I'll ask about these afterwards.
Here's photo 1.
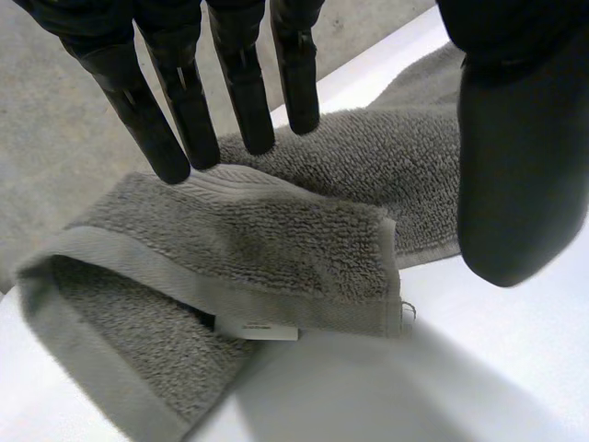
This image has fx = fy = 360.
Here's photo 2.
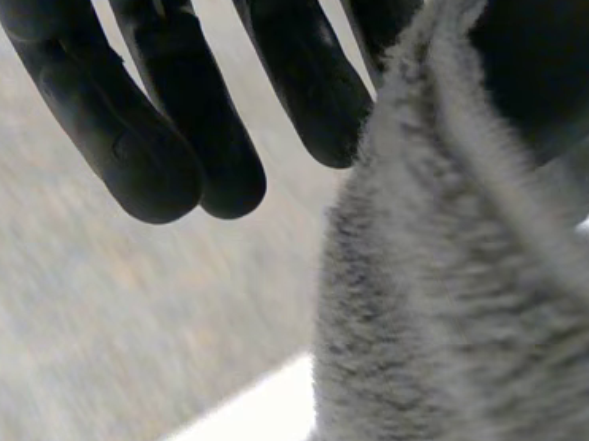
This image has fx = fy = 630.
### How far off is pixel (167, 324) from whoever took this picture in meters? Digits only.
0.545

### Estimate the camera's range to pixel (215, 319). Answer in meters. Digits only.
0.553

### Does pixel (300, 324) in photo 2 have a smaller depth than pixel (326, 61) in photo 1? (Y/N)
Y.

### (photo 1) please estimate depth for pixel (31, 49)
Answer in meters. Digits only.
0.528

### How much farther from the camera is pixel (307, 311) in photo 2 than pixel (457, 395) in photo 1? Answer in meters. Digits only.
0.418

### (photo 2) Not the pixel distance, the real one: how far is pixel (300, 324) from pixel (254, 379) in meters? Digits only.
0.065

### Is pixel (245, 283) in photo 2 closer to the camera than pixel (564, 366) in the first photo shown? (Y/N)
N.

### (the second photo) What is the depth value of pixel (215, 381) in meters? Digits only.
0.558

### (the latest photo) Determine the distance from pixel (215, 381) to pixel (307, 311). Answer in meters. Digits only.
0.102

